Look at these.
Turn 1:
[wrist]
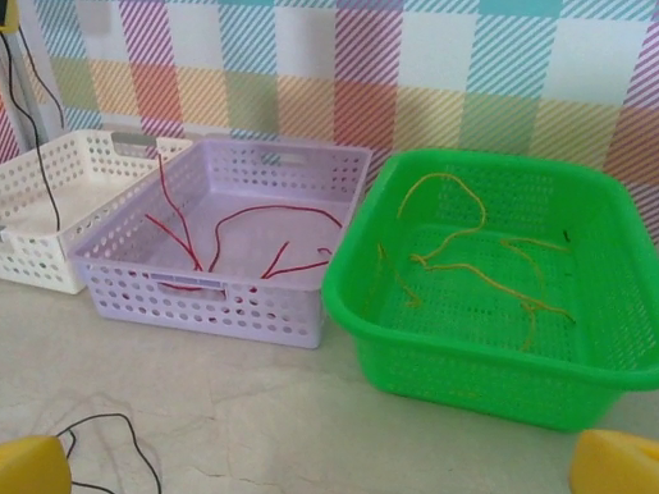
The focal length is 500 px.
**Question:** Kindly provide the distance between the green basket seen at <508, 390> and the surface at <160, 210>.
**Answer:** 18.0 inches

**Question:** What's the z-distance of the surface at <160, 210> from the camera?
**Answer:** 24.7 inches

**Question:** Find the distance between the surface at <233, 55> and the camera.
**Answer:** 28.8 inches

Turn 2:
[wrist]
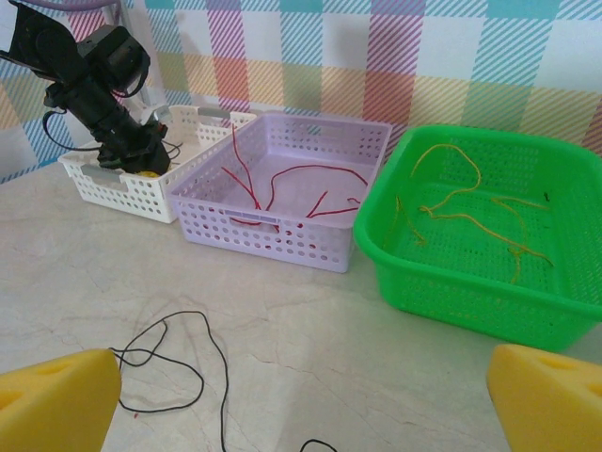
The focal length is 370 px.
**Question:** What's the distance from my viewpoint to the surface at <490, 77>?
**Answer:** 22.4 inches

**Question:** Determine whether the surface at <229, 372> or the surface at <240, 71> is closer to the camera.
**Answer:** the surface at <229, 372>

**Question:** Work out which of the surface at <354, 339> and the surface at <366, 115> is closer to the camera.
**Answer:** the surface at <354, 339>

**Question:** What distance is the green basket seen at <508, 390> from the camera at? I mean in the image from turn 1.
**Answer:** 14.4 inches

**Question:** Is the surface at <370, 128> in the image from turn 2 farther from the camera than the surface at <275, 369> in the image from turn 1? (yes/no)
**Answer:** yes

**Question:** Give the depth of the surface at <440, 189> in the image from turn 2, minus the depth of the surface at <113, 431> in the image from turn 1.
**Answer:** 8.9 inches

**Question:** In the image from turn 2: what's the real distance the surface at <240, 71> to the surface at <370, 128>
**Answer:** 12.5 inches

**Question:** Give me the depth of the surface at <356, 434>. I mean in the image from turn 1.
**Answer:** 15.5 inches

